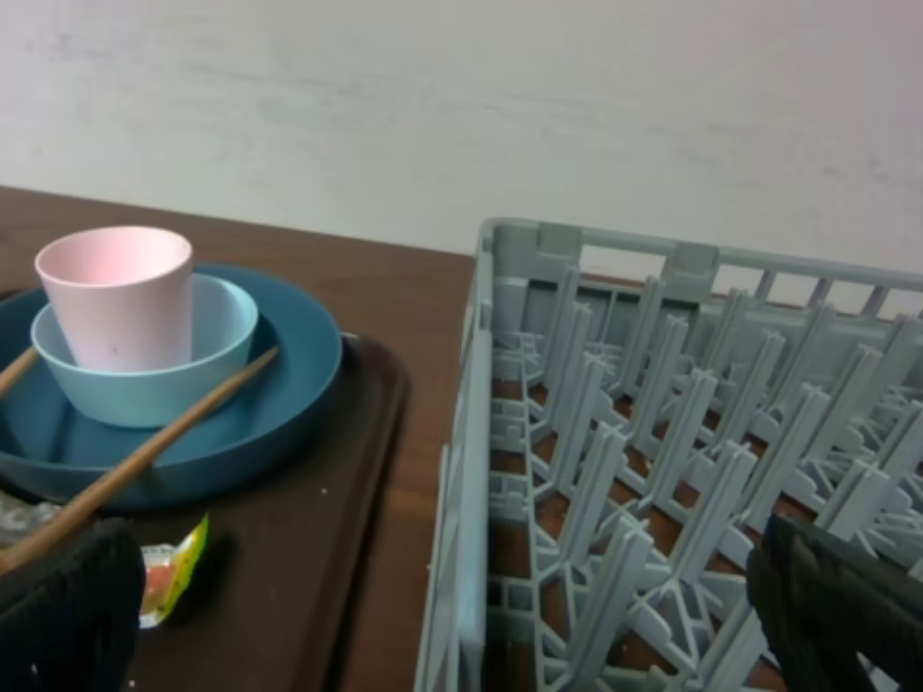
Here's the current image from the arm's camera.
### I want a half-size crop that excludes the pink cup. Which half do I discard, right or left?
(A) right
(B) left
B

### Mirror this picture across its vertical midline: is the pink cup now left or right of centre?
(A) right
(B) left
A

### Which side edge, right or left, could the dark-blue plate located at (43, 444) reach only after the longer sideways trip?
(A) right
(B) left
A

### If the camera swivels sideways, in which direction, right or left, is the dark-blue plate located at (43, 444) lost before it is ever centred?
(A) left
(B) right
B

